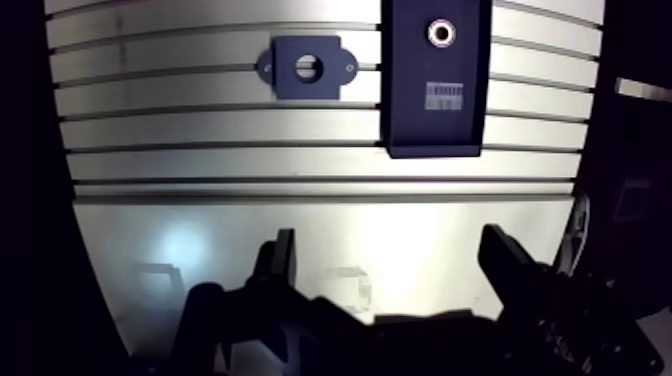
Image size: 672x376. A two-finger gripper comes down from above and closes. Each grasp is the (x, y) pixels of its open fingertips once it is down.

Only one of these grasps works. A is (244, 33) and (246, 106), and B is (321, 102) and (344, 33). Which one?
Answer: B

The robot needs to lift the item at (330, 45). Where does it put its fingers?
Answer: [[298, 29], [298, 102]]

